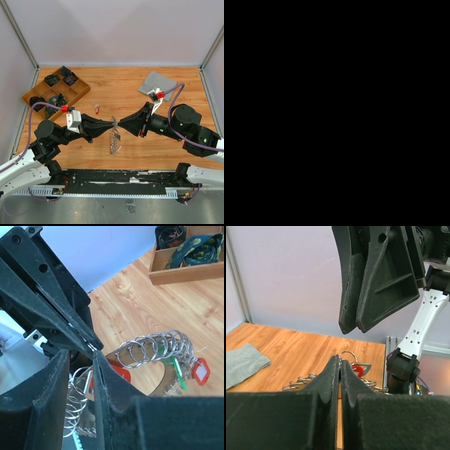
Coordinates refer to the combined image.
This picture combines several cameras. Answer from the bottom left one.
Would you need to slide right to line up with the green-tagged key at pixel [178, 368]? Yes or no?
yes
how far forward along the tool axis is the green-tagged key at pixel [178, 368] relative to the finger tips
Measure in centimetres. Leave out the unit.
2.5
